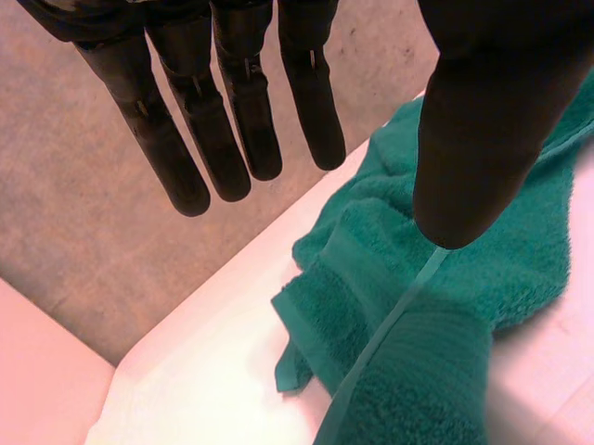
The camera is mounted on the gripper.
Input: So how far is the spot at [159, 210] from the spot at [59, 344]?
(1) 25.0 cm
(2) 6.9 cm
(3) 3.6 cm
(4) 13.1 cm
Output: 1
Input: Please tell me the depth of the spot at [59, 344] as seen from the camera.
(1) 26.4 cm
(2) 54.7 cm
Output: 2
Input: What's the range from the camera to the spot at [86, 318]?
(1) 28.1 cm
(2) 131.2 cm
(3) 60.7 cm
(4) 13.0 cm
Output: 3
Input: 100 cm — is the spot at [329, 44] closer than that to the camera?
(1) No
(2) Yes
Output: 2
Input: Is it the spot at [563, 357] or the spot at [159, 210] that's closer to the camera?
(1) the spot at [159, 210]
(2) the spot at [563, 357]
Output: 2
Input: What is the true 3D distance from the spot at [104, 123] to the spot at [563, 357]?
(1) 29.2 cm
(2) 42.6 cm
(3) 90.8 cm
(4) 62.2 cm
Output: 4
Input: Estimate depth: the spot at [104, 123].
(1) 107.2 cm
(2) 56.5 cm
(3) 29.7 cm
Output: 2
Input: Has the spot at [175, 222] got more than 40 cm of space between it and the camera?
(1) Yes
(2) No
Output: 1
